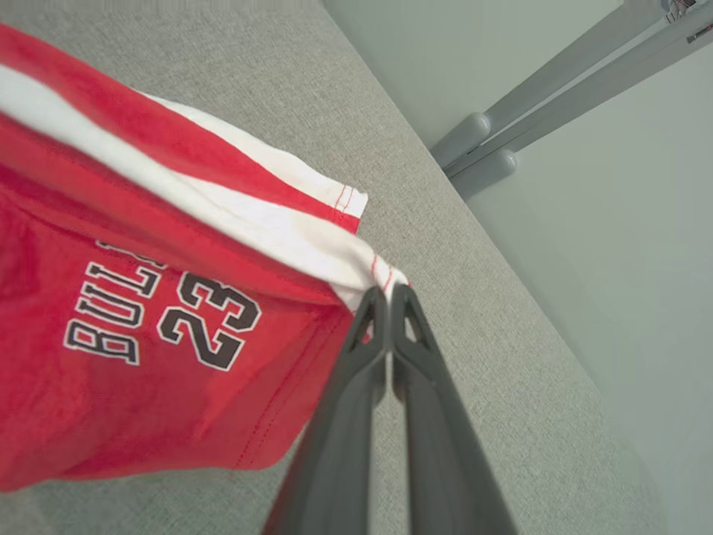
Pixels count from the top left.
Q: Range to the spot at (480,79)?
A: 48.7cm
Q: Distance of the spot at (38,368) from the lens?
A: 12.7cm
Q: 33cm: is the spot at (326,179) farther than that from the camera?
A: No
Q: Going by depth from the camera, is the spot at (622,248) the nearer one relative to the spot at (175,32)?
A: No
